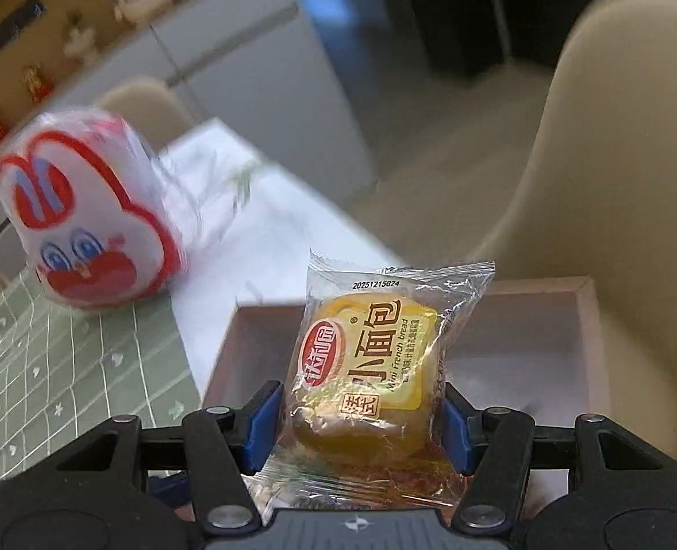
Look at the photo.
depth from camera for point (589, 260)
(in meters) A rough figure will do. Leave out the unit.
0.46
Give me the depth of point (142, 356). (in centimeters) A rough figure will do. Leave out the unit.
35
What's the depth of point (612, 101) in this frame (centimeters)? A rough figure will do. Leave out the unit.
35
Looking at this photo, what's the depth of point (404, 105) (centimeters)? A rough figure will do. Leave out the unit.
200
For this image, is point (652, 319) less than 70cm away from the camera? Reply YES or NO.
YES
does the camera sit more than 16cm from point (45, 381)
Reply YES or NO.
YES
